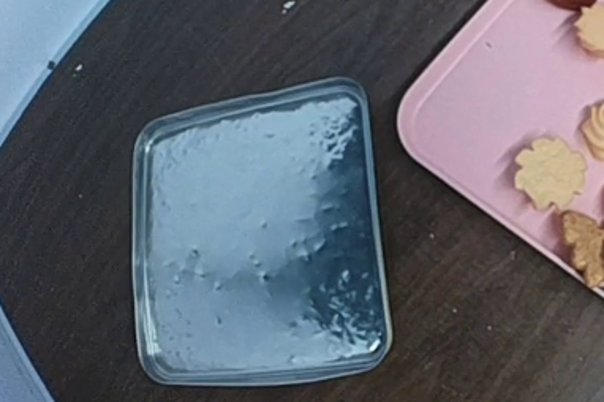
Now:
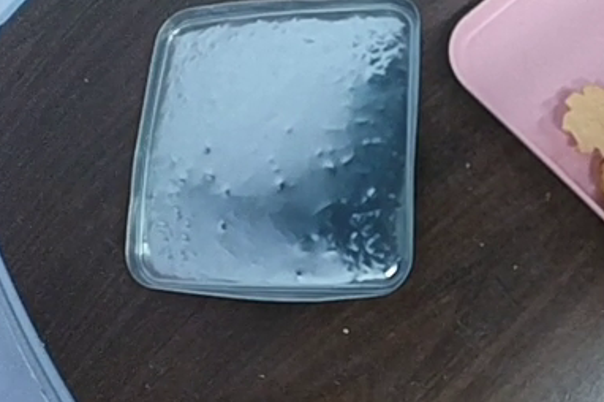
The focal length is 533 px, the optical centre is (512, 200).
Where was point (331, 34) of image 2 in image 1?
[288, 125]
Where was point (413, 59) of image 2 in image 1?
[367, 139]
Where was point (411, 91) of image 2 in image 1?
[369, 171]
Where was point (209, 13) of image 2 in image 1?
[177, 120]
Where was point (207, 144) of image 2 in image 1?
[194, 246]
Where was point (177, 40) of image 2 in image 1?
[153, 150]
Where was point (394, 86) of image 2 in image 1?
[353, 168]
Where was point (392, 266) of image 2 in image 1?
[375, 341]
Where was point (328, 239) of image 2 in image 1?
[313, 323]
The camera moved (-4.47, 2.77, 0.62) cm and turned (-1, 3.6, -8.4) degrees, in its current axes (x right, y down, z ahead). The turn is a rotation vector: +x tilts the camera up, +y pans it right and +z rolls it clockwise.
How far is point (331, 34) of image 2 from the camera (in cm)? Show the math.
In image 1: (288, 125)
Lens distortion: too large to triangulate
Depth by eye ≈ 31.3 cm
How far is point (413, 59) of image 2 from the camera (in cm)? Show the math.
In image 1: (367, 139)
Lens distortion: small
With the camera's turn undone = (367, 139) rotated by (1, -3.6, 8.4) degrees = (342, 105)
Parallax in x = 342 − 413 = -71 px
Pixels from centre = 342 − 512 = -170 px
Depth = (focal length × move right − pixels from centre × move ahead) ÷ parallax = (533 × (-4.47) − (-170) × 0.62) ÷ (-71) = (-2382.51 − (-105.4)) ÷ (-71) = -2277.11 ÷ (-71) = 32.1 cm
